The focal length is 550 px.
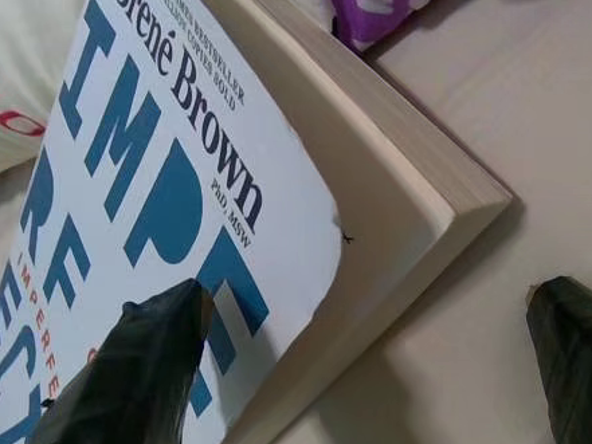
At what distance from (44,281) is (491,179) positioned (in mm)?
150

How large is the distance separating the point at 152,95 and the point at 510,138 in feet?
0.287

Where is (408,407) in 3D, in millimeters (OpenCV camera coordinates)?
(25, 42, 121)

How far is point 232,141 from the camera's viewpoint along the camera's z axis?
11.1 centimetres

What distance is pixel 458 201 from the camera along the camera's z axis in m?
0.091

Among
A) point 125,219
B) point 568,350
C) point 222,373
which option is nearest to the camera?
point 568,350

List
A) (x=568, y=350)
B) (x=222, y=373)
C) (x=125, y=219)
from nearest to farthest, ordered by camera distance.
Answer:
(x=568, y=350) < (x=222, y=373) < (x=125, y=219)

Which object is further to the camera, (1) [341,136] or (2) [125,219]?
(2) [125,219]

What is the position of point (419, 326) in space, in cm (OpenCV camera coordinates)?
(2.8, 2.4, 12.3)

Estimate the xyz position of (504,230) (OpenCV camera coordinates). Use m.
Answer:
(0.044, 0.002, 0.114)

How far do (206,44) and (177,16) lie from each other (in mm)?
17

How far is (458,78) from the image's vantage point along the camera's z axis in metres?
0.128

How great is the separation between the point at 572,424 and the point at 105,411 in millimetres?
69

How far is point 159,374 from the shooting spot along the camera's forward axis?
7.9 cm

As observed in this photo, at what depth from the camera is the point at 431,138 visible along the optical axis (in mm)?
113

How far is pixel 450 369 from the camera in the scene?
0.381ft

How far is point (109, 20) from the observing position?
16.3cm

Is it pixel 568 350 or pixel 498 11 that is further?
pixel 498 11

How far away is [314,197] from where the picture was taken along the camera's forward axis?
0.295 feet

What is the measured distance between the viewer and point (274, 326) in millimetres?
97

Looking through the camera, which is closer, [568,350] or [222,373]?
[568,350]

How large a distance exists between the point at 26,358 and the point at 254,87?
142mm

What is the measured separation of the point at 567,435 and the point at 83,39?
17.4 cm
